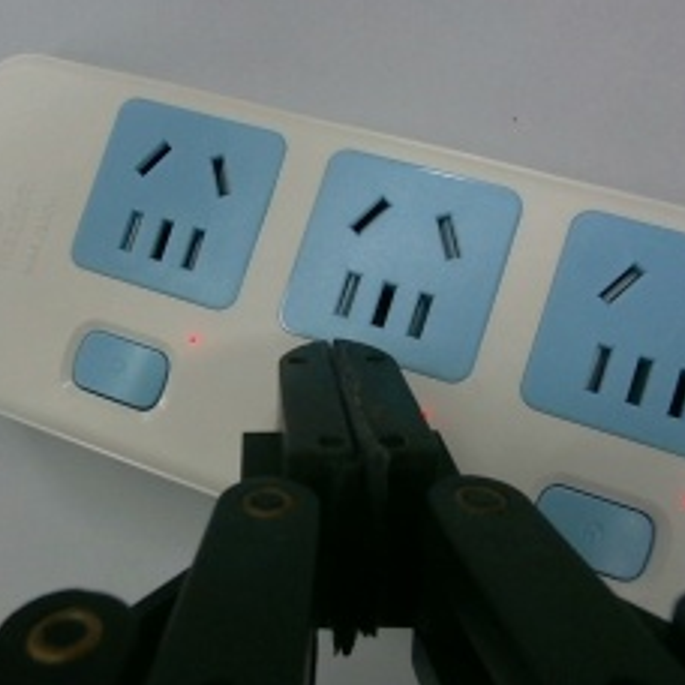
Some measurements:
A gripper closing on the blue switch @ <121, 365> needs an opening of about 0.4 in.
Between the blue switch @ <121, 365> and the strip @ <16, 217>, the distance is 1.5 in.
